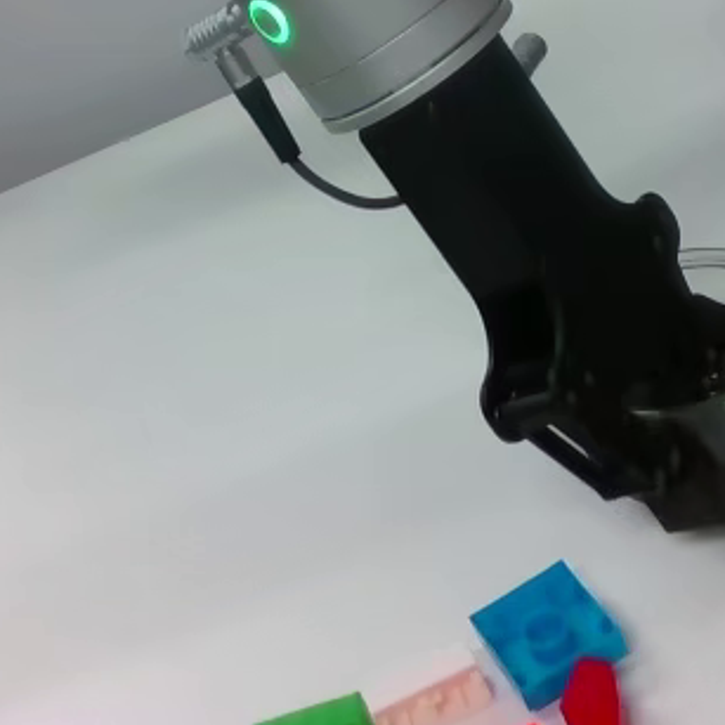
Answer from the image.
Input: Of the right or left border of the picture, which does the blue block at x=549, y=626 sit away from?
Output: Left.
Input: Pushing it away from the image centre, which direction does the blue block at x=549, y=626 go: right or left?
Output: Right.
